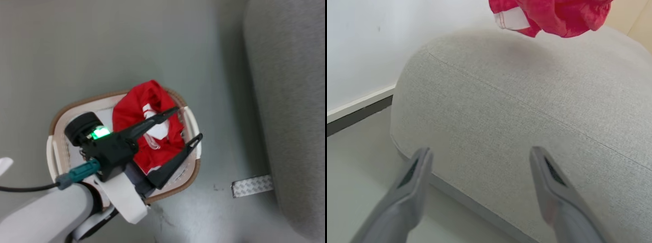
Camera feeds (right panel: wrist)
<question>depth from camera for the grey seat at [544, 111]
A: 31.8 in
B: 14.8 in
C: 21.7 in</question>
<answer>B</answer>
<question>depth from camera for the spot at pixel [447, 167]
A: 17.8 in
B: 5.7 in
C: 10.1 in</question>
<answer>A</answer>
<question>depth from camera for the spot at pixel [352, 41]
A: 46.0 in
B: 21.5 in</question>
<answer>B</answer>
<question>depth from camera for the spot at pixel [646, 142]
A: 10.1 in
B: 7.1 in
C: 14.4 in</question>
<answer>C</answer>
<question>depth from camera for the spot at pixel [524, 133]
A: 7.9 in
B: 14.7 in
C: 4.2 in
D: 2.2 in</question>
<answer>B</answer>
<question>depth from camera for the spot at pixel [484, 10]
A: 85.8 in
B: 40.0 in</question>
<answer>B</answer>
